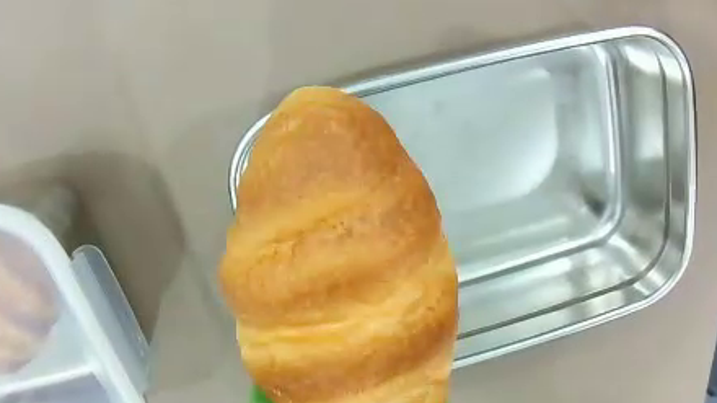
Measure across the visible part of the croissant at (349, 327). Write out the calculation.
Physical size ≈ 4.4 cm
Opposite edges: (241, 356), (456, 299)
Apparent size = √((456 − 241)² + (356 − 299)²) = 222 px
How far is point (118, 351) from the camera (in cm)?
22.2
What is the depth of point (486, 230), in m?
0.280
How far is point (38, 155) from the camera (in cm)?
24.5
